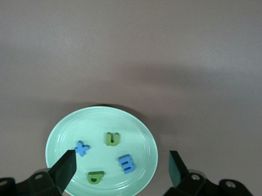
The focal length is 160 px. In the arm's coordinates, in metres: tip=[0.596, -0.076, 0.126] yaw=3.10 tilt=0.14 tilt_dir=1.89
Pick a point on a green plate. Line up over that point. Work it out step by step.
Green plate: at (142, 135)
Where the gripper would land: (123, 119)
Offset right in the picture ~ 0.035 m
Offset up in the picture ~ -0.030 m
Picture right, in the arm's axes = (cos(yaw), sin(yaw)) = (cos(3.10), sin(3.10)) = (-0.999, 0.042)
Picture up, in the arm's axes = (-sin(yaw), cos(yaw)) = (-0.042, -0.999)
Move = offset right * picture right + offset up * picture up = 0.035 * (-0.999, 0.042) + (-0.030) * (-0.042, -0.999) = (-0.034, 0.031) m
Goal = tip + move = (0.596, -0.076) + (-0.034, 0.031) = (0.562, -0.045) m
Distance to move = sqrt((-0.034)**2 + 0.031**2) = 0.046 m
Lined up before the move (within 0.02 m)? 0.046 >= 0.02, so no
